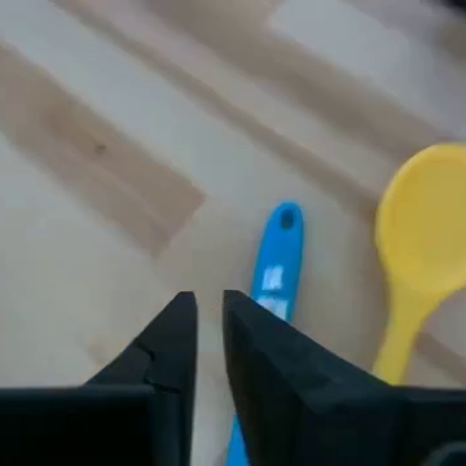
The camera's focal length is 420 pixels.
Counting only the direction the gripper points, the blue spoon at (276,280) is ahead of the jaw tips by 5.8 centimetres.
Counting only the direction the gripper points, the yellow spoon at (430,233) is ahead of the jaw tips by 6.1 centimetres.
For alignment with the blue spoon at (276,280), the direction of travel is right.
From the hand's current position, the yellow spoon at (430,233) is to the right.
